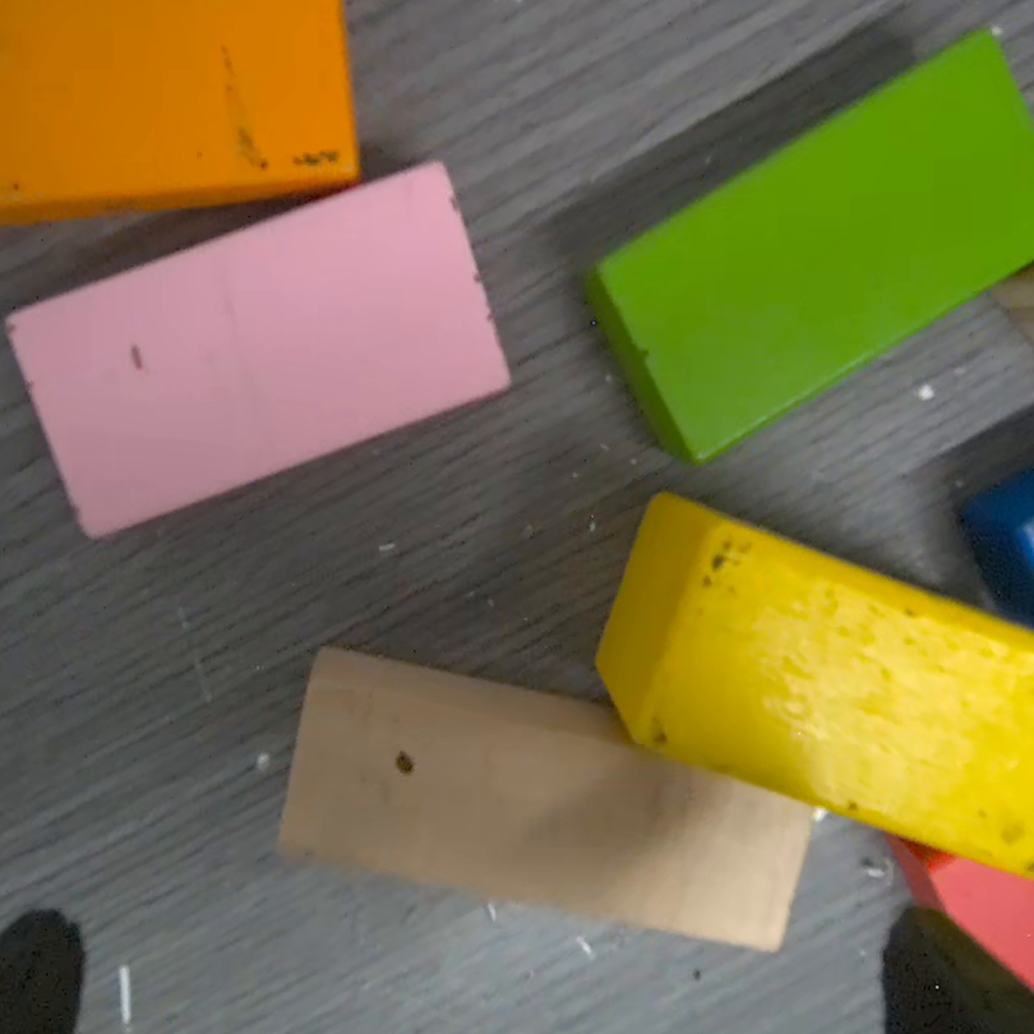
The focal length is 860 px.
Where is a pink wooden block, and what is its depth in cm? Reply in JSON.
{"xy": [300, 336], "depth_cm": 11.2}
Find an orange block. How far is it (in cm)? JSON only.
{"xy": [129, 75], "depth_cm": 10.9}
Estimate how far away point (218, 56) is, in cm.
10.9
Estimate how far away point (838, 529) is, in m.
0.133
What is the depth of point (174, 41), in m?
0.108
